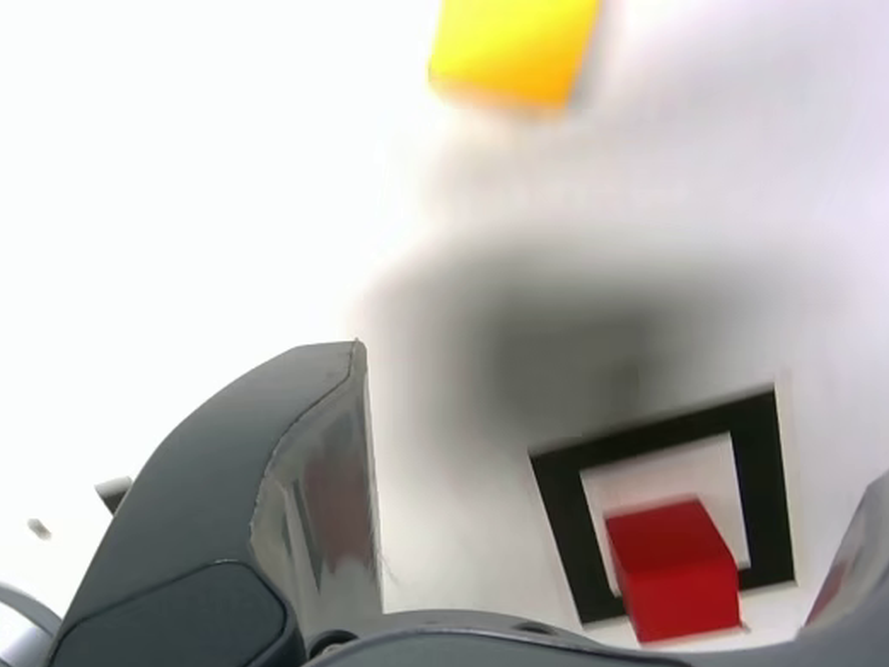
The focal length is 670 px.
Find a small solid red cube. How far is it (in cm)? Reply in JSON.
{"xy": [676, 570], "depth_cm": 25.5}
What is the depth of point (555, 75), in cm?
17.4
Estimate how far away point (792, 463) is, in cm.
27.2
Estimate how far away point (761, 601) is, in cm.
30.8
